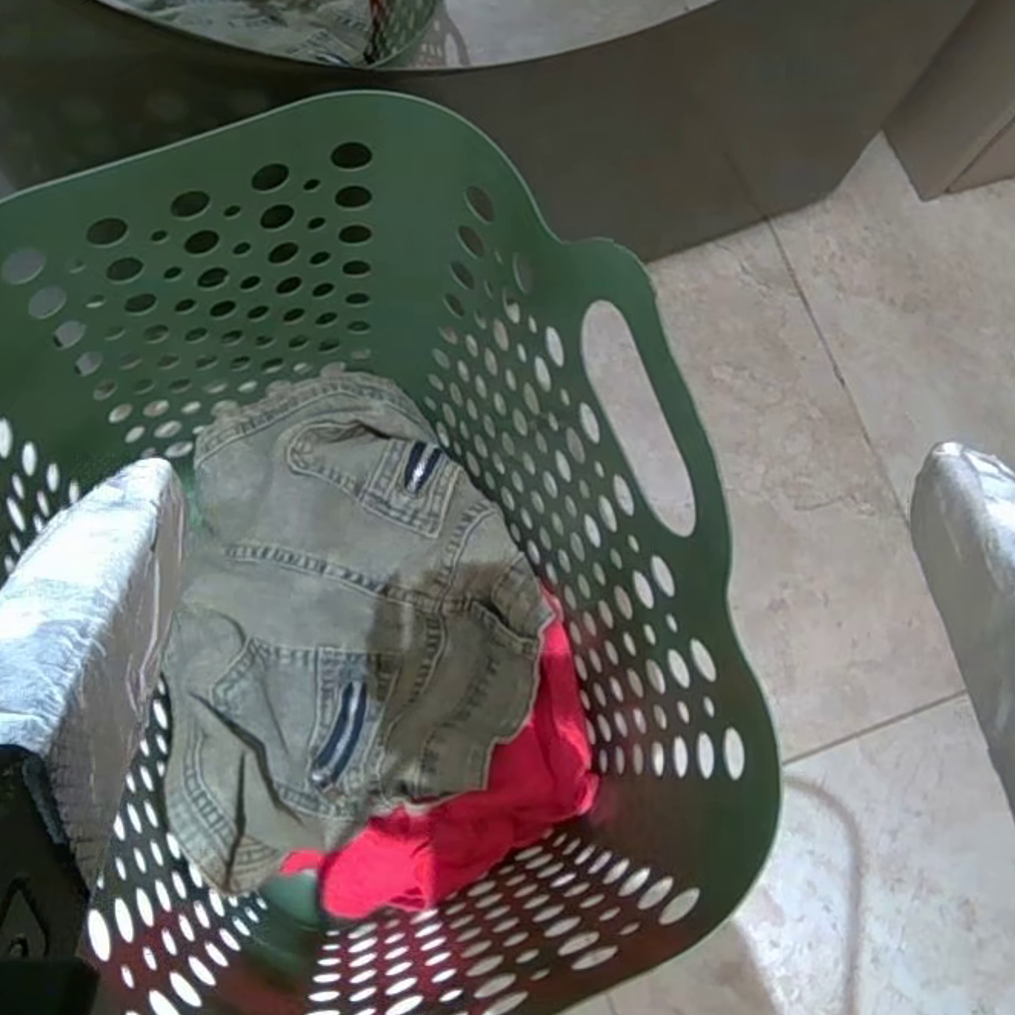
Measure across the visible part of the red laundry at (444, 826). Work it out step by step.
Actual size ≈ 18.9 cm
Edge pixels: (343, 917), (580, 705)
Apparent size = √((580 − 343)² + (917 − 705)²) = 318 px
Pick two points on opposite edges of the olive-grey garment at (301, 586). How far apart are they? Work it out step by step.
Actual size ≈ 26.3 cm
Edge pixels: (224, 412), (398, 804)
Apparent size = √((398 − 224)² + (804 − 412)²) = 429 px
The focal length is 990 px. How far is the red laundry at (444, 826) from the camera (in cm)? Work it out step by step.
Distance = focal length × actual size / apparent size = 990 × 18.9 / 318 = 58.8 cm
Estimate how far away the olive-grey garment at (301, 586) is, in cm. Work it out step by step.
Distance = focal length × actual size / apparent size = 990 × 26.3 / 429 = 60.7 cm
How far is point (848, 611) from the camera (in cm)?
69.2
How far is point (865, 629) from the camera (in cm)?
69.0
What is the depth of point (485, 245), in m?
0.486
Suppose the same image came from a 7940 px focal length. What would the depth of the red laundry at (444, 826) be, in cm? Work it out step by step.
Distance = focal length × actual size / apparent size = 7940 × 18.9 / 318 = 471.9 cm
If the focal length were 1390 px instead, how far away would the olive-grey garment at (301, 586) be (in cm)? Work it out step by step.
Distance = focal length × actual size / apparent size = 1390 × 26.3 / 429 = 85.2 cm
